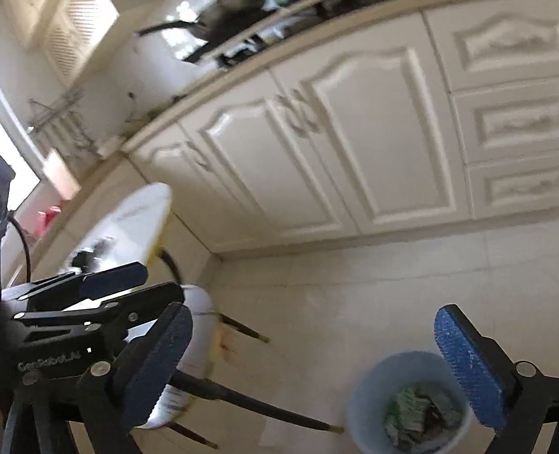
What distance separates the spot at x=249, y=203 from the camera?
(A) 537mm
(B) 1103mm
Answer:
(B) 1103mm
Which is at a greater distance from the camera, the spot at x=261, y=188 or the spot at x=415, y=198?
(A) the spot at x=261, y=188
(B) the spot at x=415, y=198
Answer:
(A) the spot at x=261, y=188
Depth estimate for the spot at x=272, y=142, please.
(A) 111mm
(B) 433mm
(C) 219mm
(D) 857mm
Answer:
(D) 857mm
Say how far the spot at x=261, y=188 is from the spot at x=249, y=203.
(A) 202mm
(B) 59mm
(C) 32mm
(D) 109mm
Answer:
(D) 109mm
